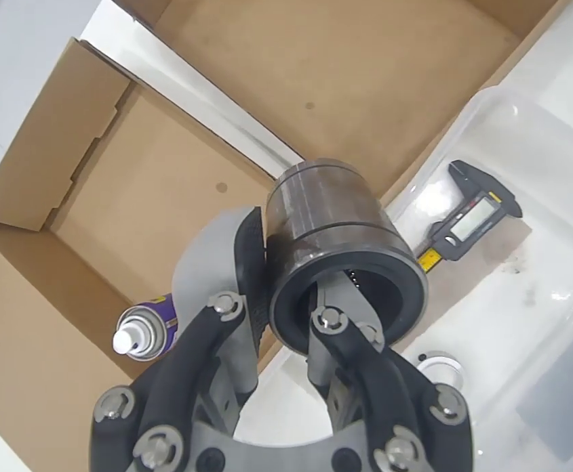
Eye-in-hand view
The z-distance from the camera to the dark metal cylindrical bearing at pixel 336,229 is 4.3 inches.
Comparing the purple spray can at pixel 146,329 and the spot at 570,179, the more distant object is the spot at 570,179.
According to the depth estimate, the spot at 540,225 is 11.0 inches from the camera.
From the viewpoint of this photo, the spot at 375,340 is 3.5 inches away.
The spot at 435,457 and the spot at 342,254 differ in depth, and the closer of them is the spot at 435,457.
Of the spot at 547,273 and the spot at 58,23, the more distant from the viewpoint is the spot at 58,23.
